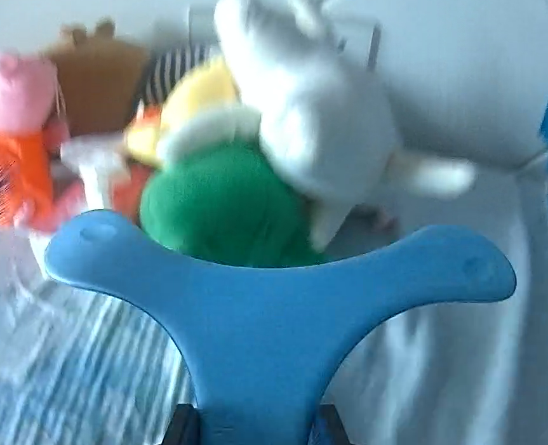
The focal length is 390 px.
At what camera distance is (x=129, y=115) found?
0.405 metres

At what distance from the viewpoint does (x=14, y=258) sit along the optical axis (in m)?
0.311

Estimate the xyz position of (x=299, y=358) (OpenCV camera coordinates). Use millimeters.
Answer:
(8, 43, 120)

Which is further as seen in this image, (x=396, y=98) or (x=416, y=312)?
(x=396, y=98)

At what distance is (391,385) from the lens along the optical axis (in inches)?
9.26

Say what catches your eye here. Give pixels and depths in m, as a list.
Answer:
- plush toys [301, 120]: 0.206 m

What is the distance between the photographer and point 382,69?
20.84 inches

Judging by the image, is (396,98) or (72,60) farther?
(396,98)

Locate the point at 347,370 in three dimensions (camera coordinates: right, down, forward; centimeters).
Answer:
(4.9, 9.6, 24.2)

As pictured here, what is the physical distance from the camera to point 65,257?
15.3 centimetres

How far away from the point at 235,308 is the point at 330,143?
12.0cm

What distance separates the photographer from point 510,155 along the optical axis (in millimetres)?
590

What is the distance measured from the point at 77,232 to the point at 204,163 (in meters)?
0.115

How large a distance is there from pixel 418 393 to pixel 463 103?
0.484m

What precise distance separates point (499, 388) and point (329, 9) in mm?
489

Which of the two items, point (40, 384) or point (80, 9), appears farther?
point (80, 9)

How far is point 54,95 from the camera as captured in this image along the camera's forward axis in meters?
0.334

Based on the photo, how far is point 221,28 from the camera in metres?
0.256
